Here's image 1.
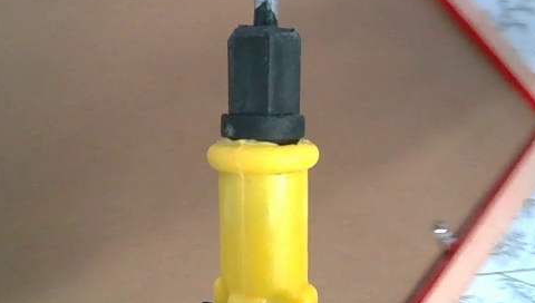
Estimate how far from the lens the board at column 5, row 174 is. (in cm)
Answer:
Roughly 19.7 centimetres from the viewpoint.
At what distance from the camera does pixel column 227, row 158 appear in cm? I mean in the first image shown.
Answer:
It's roughly 7.8 centimetres from the lens.
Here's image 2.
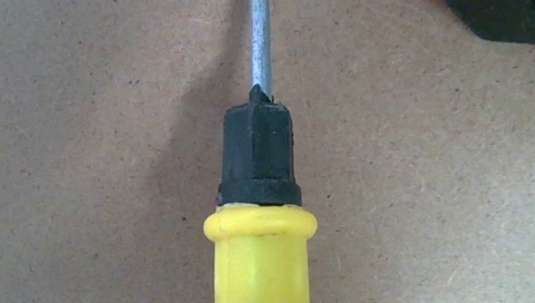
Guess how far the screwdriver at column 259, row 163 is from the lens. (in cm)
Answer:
Maybe 8.0 centimetres.
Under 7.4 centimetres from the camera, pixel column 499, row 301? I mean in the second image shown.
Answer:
no
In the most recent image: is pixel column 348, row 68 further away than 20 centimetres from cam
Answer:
no
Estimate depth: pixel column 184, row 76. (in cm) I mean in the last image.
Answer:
The camera is 10.4 centimetres from pixel column 184, row 76.
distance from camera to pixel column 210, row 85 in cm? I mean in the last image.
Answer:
About 10.4 centimetres from the camera.
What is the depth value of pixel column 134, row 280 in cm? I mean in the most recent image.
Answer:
Roughly 10.7 centimetres from the viewpoint.
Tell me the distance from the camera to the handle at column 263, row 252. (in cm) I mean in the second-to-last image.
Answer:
I'd estimate 7.9 centimetres.
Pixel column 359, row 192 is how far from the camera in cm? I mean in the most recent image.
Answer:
Around 10.3 centimetres.
